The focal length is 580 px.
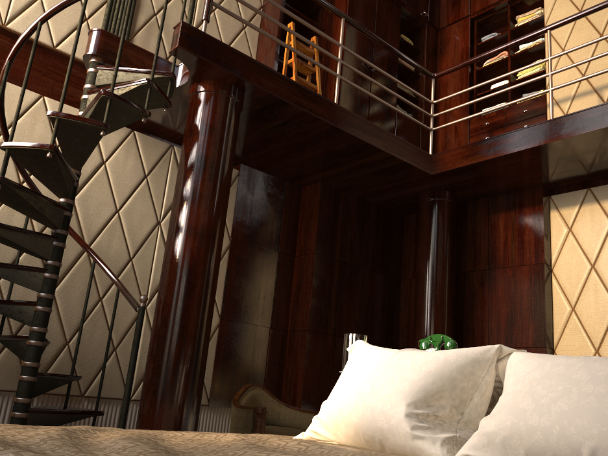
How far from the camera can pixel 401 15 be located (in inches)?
221

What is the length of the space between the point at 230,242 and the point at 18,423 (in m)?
1.98

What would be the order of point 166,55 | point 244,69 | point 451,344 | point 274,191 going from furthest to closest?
point 274,191 > point 166,55 > point 244,69 > point 451,344

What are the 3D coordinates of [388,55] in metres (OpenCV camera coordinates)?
(0.77, -1.58, 5.27)

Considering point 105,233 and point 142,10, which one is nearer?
point 105,233

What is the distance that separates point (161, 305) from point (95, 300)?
2.69ft

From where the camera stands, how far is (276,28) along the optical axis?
4.67 meters

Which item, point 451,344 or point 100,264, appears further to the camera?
point 100,264

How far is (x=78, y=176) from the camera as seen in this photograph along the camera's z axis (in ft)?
10.1

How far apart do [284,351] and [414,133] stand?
2346 millimetres

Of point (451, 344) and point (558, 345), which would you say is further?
point (558, 345)

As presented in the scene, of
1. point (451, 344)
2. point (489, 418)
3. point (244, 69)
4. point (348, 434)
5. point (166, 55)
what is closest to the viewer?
point (489, 418)

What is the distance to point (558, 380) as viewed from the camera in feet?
3.62

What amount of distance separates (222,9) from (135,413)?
2552mm

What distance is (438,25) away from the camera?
5.84 metres

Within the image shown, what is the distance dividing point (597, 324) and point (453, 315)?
3.30 feet

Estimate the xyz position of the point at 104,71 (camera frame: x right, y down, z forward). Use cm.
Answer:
(-112, -87, 322)

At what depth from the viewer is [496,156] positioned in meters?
3.97

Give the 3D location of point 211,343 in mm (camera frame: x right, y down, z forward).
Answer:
(-657, 823, 4101)

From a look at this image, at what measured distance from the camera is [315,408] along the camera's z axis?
14.1 ft

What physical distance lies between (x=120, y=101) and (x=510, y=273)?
3081mm

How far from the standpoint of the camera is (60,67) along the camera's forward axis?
12.4 feet

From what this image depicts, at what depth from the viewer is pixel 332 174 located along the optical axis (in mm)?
4553
